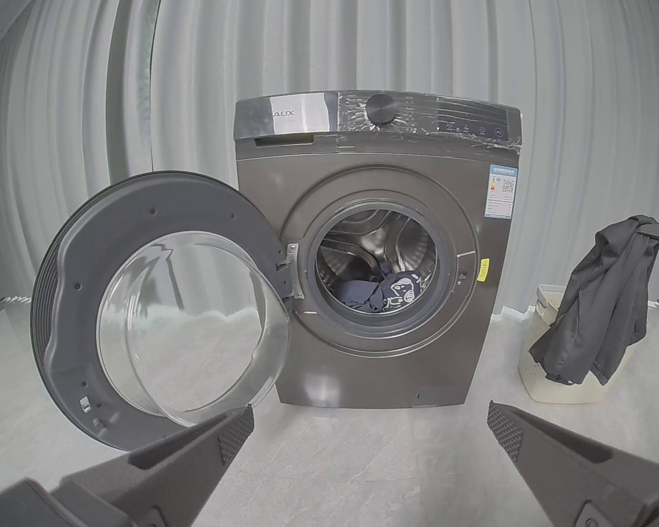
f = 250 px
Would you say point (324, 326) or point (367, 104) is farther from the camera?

Point (324, 326)

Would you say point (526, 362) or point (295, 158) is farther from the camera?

Point (526, 362)

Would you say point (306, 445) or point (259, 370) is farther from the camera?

Point (306, 445)

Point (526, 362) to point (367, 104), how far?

Roughly 966 millimeters

